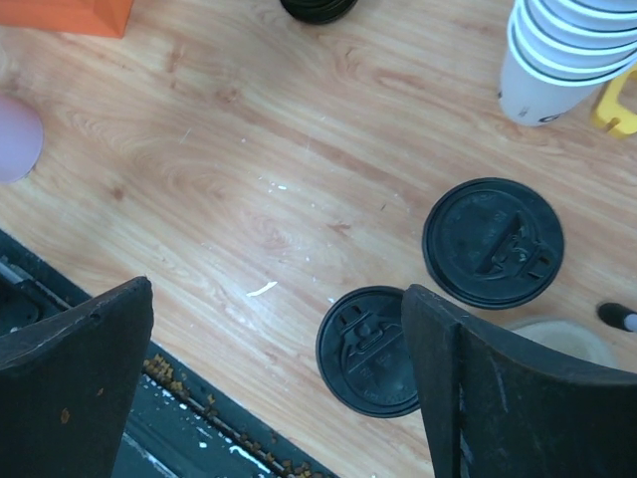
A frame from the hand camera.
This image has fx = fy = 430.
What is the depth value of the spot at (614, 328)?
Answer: Around 14.6 inches.
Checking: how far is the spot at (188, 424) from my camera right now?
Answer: Around 17.0 inches.
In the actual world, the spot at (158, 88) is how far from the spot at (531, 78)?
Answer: Around 15.3 inches.
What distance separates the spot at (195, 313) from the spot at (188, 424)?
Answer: Around 4.5 inches.
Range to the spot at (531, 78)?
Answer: Around 12.3 inches.
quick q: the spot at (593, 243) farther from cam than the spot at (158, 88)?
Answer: Nope.
